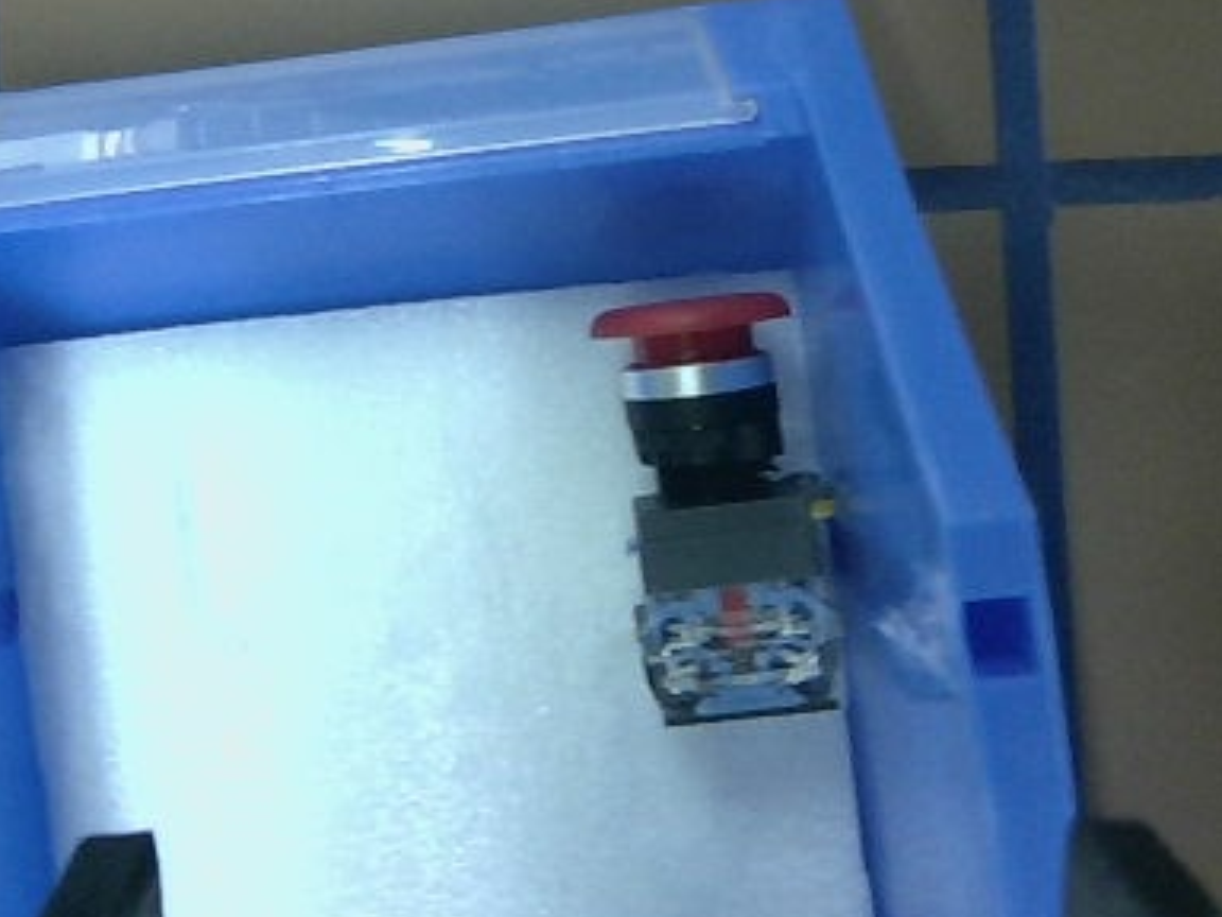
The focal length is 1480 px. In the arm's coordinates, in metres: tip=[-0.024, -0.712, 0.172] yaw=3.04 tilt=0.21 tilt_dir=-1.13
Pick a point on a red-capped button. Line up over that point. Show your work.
Red-capped button: pixel (701, 329)
Going straight down, the gripper lands at: (631, 654)
Gap right in the image ~ 0.016 m
Gap up in the image ~ 0.067 m
Image right, in the arm's axes = (cos(yaw), sin(yaw)) = (cos(3.04), sin(3.04)) = (-0.995, 0.101)
Image up, in the arm's axes = (-sin(yaw), cos(yaw)) = (-0.101, -0.995)
Move = gap right * image right + gap up * image up = 0.016 * (-0.995, 0.101) + 0.067 * (-0.101, -0.995) = (-0.023, -0.065) m
Goal = tip + move = (-0.024, -0.712) + (-0.023, -0.065) = (-0.047, -0.777) m
Distance to move = sqrt((-0.023)**2 + (-0.065)**2) = 0.069 m
Already lined up (within 0.02 m)? 0.069 >= 0.02, so no
